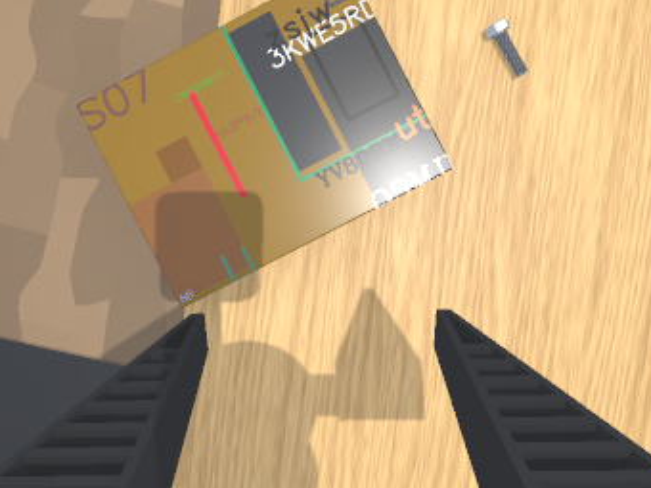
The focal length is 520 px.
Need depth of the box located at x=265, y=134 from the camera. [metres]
0.223 m
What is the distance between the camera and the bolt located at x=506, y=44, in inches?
9.3 in
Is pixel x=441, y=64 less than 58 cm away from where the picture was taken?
Yes
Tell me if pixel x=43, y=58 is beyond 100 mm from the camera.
Yes
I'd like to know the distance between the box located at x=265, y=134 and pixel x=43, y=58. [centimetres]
11.9 cm
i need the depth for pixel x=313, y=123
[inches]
8.8 in
